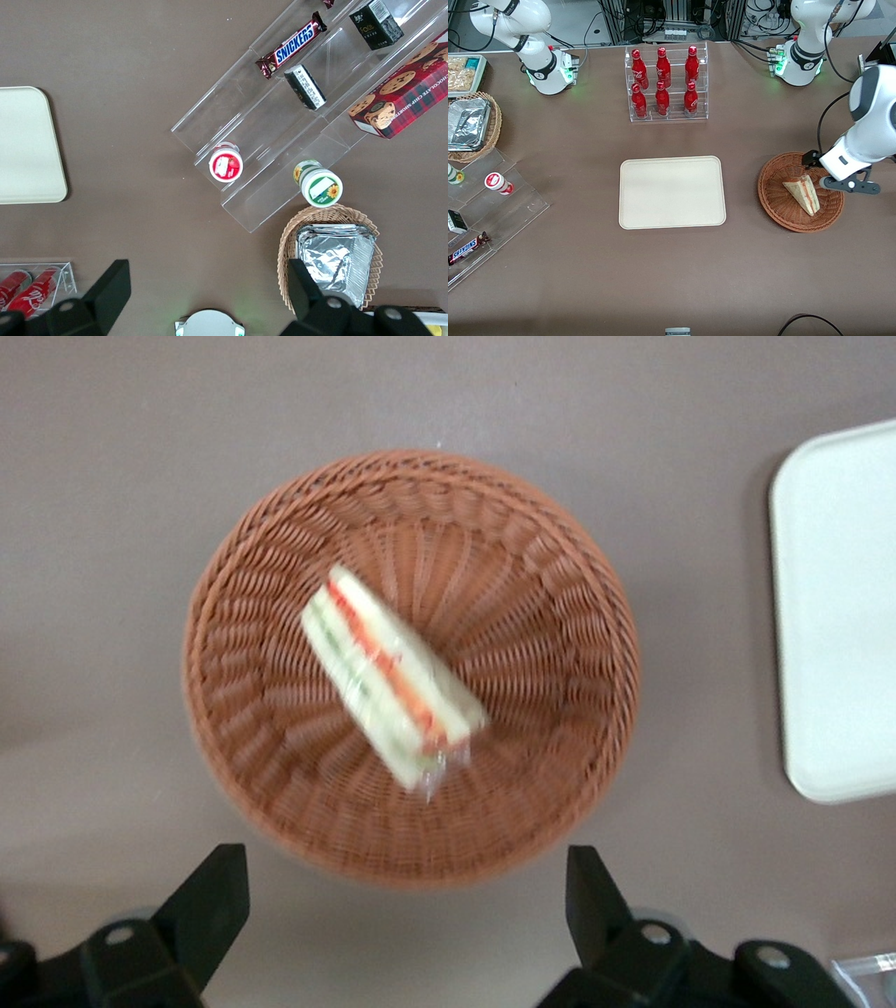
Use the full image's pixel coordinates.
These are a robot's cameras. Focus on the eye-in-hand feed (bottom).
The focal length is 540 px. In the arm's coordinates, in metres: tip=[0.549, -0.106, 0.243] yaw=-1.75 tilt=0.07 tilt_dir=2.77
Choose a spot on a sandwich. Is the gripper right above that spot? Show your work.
Sandwich: at (389, 679)
Spot straight below the gripper: (430, 726)
Error right in the image: about -0.024 m
Error up in the image: about 0.019 m
Image right, in the arm's axes = (cos(yaw), sin(yaw)) = (cos(-1.75), sin(-1.75)) = (-0.178, -0.984)
Image up, in the arm's axes = (-sin(yaw), cos(yaw)) = (0.984, -0.178)
Move = error right * image right + error up * image up = -0.024 * (-0.178, -0.984) + 0.019 * (0.984, -0.178) = (0.023, 0.020) m
Goal = tip + move = (0.549, -0.106) + (0.023, 0.020) = (0.572, -0.086) m
Distance to move = sqrt(0.023^2 + 0.020^2) = 0.030 m
Lined up (within 0.02 m)? 0.030 >= 0.02, so no
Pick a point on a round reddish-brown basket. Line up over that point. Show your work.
Round reddish-brown basket: at (545, 616)
Spot straight below the gripper: (430, 726)
Error right in the image: about 0.076 m
Error up in the image: about 0.042 m
Image right, in the arm's axes = (cos(yaw), sin(yaw)) = (cos(-1.75), sin(-1.75)) = (-0.178, -0.984)
Image up, in the arm's axes = (-sin(yaw), cos(yaw)) = (0.984, -0.178)
Move = error right * image right + error up * image up = 0.076 * (-0.178, -0.984) + 0.042 * (0.984, -0.178) = (0.028, -0.082) m
Goal = tip + move = (0.549, -0.106) + (0.028, -0.082) = (0.577, -0.188) m
Distance to move = sqrt(0.028^2 + (-0.082)^2) = 0.087 m
Lined up already (within 0.02 m)? 0.087 >= 0.02, so no
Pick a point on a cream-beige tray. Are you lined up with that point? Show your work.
Cream-beige tray: at (842, 616)
Spot straight below the gripper: (430, 726)
Error right in the image: about 0.291 m
Error up in the image: about 0.039 m
Image right, in the arm's axes = (cos(yaw), sin(yaw)) = (cos(-1.75), sin(-1.75)) = (-0.178, -0.984)
Image up, in the arm's axes = (-sin(yaw), cos(yaw)) = (0.984, -0.178)
Move = error right * image right + error up * image up = 0.291 * (-0.178, -0.984) + 0.039 * (0.984, -0.178) = (-0.013, -0.293) m
Goal = tip + move = (0.549, -0.106) + (-0.013, -0.293) = (0.536, -0.399) m
Distance to move = sqrt((-0.013)^2 + (-0.293)^2) = 0.293 m
Lined up (within 0.02 m)? 0.293 >= 0.02, so no
